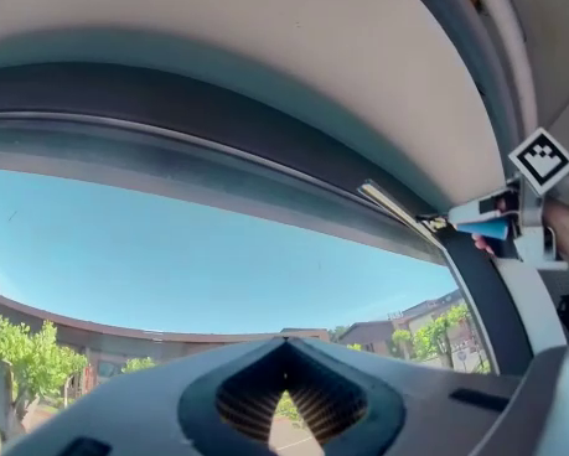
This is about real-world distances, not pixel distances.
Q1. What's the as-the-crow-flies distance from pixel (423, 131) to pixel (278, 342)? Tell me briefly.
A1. Estimated: 49.0cm.

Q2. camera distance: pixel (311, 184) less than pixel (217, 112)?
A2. Nope

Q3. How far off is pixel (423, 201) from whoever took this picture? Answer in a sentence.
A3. It's roughly 52.2cm from the lens.

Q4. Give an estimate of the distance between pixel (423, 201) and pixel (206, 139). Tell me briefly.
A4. Roughly 62.6cm.

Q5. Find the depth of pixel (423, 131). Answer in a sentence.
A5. I'd say 33.9cm.

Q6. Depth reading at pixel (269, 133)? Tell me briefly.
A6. Around 30.1cm.

